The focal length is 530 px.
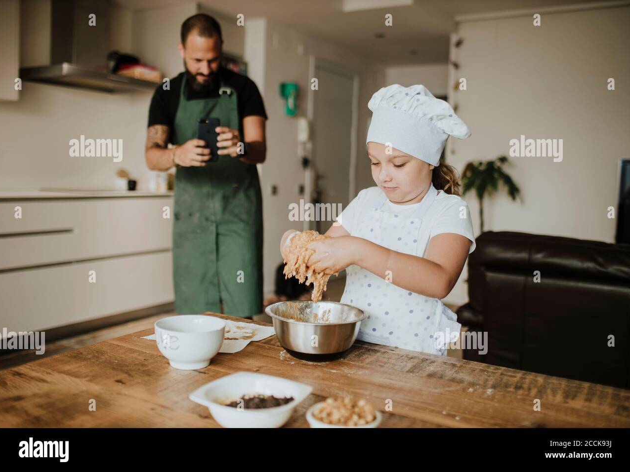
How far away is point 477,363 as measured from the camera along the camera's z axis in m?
1.17

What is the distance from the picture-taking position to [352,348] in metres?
1.26

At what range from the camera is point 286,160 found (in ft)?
18.0

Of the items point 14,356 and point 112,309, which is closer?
point 14,356

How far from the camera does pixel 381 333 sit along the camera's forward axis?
1472 mm

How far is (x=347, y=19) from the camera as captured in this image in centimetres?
508

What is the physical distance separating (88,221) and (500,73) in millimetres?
3857

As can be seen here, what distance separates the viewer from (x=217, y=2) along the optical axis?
446 centimetres

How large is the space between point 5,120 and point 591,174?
476 centimetres

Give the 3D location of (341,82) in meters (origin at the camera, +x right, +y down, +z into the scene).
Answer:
(0.32, -1.85, 6.45)

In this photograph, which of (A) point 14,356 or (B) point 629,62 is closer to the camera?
(A) point 14,356

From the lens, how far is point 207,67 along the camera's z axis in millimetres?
2354

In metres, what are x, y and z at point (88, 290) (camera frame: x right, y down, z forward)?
(-1.61, 0.39, 3.80)

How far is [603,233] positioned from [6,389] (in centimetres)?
487

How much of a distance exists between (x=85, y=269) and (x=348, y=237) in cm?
311

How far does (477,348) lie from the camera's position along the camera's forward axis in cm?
225

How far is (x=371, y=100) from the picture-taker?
145 cm

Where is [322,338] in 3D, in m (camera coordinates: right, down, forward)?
(0.02, 0.21, 1.09)

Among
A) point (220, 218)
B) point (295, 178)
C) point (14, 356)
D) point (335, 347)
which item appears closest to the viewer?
point (335, 347)

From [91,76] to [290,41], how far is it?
222 centimetres

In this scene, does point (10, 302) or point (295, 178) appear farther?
point (295, 178)

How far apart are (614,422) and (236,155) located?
1.74 metres
